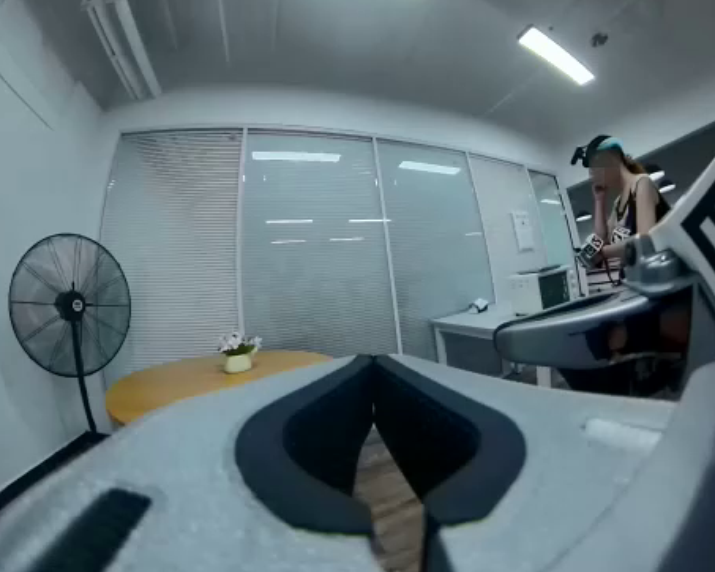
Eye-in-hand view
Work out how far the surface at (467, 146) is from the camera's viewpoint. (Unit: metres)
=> 2.22 m.
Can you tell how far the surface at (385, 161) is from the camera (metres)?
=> 1.89 m.
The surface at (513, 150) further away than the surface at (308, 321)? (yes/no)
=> Yes.
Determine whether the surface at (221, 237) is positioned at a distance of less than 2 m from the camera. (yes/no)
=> Yes.
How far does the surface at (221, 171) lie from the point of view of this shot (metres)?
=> 1.50 m.
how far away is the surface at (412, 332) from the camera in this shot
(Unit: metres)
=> 1.90 m.
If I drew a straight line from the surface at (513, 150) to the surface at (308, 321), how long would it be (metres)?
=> 3.29 m.
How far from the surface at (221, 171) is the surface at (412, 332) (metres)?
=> 1.92 m.
